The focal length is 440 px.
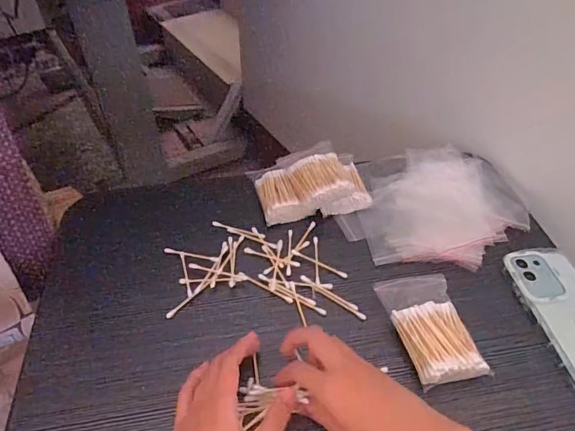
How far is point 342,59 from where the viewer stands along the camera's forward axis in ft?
3.28

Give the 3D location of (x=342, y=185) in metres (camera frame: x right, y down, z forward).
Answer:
(0.063, -0.035, 0.504)

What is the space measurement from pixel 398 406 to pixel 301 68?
3.015ft

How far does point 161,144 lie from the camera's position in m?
1.43

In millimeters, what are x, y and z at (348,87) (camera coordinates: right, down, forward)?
(143, -300, 1026)

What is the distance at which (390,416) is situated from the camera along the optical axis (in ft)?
1.02

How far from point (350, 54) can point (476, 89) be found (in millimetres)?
308

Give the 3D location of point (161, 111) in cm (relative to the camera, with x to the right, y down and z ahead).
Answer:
(-42.1, -35.0, 146.5)

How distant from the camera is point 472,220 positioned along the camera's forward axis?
20.49 inches

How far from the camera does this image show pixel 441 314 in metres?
0.42

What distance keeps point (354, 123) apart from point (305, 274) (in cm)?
65.3

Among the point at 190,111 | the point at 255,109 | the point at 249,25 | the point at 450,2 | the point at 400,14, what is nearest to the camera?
the point at 450,2

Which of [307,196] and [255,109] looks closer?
[307,196]

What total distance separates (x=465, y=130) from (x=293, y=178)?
0.46 m

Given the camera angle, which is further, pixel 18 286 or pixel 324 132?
pixel 324 132

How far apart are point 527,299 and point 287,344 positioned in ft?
0.83

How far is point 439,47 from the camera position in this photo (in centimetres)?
83.3

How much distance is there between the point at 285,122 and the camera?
1.18 meters

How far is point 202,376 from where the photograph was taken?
0.39 meters

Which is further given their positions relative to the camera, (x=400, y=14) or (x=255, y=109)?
(x=255, y=109)

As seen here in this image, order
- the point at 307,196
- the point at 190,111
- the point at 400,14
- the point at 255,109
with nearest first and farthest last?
the point at 307,196 → the point at 400,14 → the point at 255,109 → the point at 190,111

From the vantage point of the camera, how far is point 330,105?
1.08m

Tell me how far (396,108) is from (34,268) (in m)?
0.76
